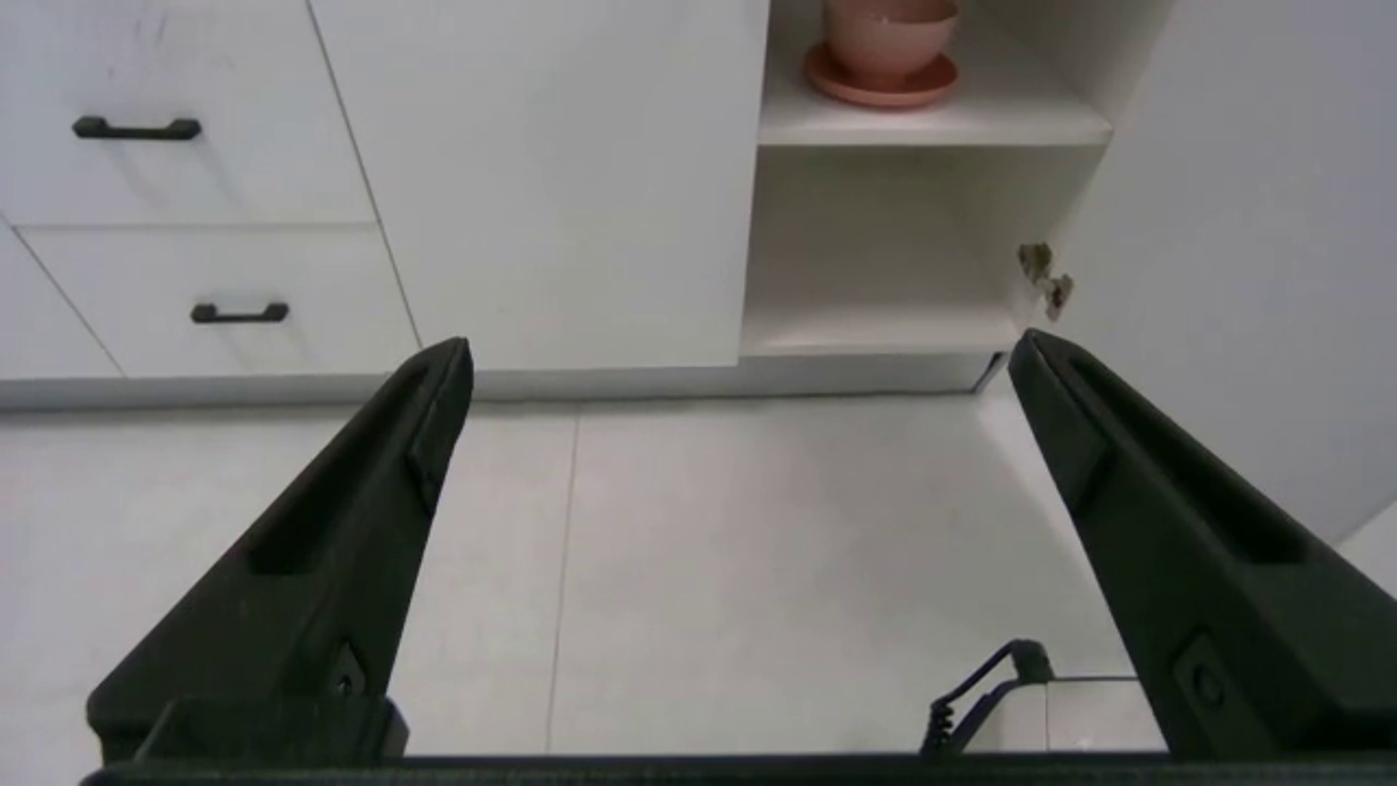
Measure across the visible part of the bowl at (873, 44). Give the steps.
Real size ≈ 12.3 cm
Edges: (828, 44), (946, 44)
Size in the image = 946 - 828 = 118 px
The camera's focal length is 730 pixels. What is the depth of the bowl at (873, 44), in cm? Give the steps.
Depth = focal length · real size / size in the image = 730 · 12.3 / 118 = 76.1 cm
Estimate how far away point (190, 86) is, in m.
0.644
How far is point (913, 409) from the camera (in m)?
1.004
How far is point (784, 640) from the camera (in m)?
0.783
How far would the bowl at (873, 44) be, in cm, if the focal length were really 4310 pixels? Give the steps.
Depth = focal length · real size / size in the image = 4310 · 12.3 / 118 = 449.3 cm
